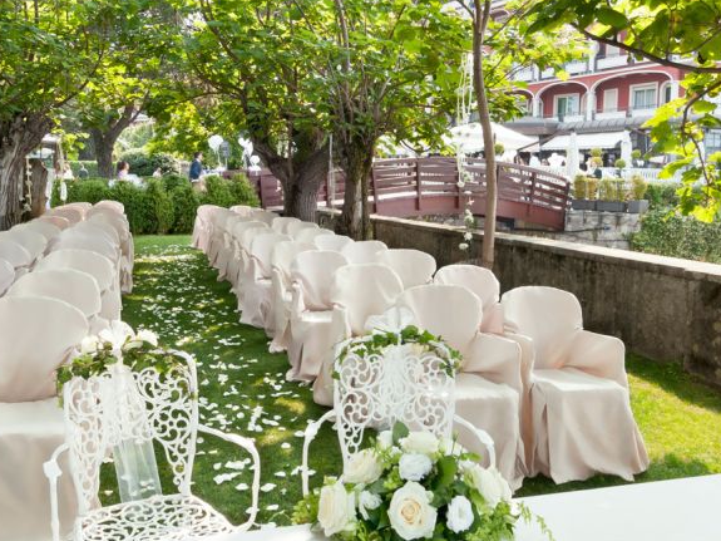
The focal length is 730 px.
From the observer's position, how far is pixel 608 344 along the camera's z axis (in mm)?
4726

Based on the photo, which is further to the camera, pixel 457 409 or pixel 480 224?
pixel 480 224

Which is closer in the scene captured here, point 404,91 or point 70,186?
point 404,91

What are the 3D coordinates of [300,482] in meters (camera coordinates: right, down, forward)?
(-0.36, 1.23, 4.35)

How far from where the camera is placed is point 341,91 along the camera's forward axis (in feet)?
28.8

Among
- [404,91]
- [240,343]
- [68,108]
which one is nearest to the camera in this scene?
[240,343]

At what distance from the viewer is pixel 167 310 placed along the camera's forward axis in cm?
943

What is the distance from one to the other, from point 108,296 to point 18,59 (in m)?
5.75

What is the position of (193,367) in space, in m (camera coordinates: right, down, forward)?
(-0.71, 0.40, 3.07)

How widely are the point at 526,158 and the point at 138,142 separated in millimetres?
29893

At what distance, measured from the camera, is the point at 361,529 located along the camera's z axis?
1830 mm

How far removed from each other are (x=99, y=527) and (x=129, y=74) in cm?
1193

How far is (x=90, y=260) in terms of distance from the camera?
6.28 metres

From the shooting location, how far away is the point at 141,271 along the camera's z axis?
13.1 metres

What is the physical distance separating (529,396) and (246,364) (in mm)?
3204

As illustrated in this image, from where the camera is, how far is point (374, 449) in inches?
77.8

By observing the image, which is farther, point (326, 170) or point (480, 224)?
point (480, 224)

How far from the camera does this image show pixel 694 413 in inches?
224

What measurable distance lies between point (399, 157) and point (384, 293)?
12.0 metres

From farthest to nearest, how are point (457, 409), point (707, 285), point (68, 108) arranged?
1. point (68, 108)
2. point (707, 285)
3. point (457, 409)

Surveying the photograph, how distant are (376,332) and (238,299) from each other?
6.47 meters

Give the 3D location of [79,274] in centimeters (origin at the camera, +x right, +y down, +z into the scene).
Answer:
(-204, 3, 518)

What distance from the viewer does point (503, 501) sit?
187 cm
